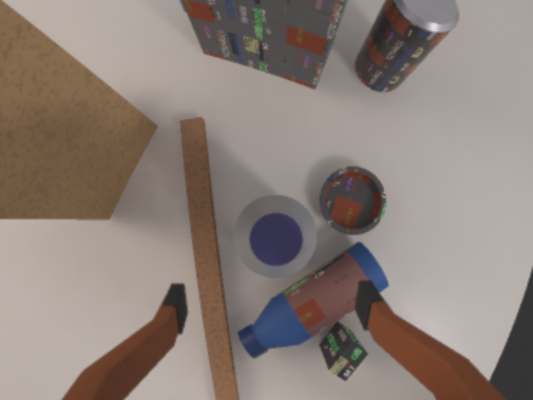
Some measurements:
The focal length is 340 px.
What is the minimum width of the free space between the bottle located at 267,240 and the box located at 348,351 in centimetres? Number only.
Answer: 7.8
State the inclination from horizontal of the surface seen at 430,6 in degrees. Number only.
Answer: 0
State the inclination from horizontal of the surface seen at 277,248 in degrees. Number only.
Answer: 0
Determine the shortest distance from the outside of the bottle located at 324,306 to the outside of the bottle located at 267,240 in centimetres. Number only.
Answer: 1.8
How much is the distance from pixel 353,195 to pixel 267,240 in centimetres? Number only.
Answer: 15.3
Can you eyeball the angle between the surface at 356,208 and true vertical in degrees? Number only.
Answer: 90
